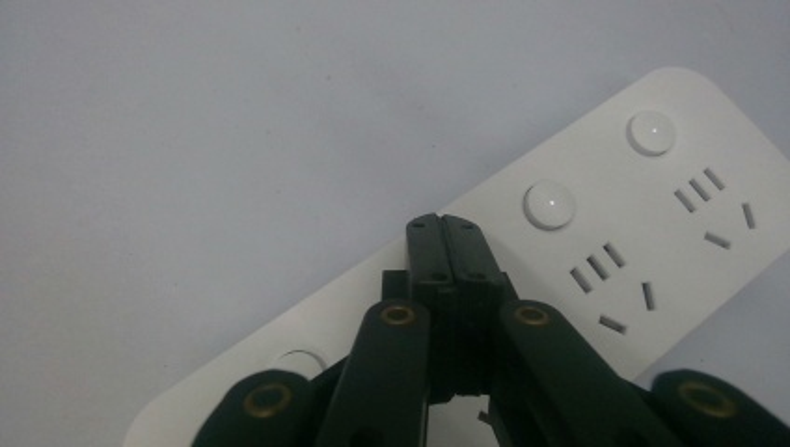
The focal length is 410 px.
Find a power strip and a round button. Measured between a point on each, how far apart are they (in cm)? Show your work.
Power strip: pixel (632, 218), depth ≈ 11.7 cm
Round button: pixel (550, 203), depth ≈ 11.6 cm
Offset across the image ≈ 2.5 cm
Depth offset = 11.7 - 11.6 = 0.1 cm
Total distance = √(offset across the image² + depth offset²) = √(2.5² + 0.1²) = 2.5 cm
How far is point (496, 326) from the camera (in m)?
0.068
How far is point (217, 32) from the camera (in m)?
0.161
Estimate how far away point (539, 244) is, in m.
0.114
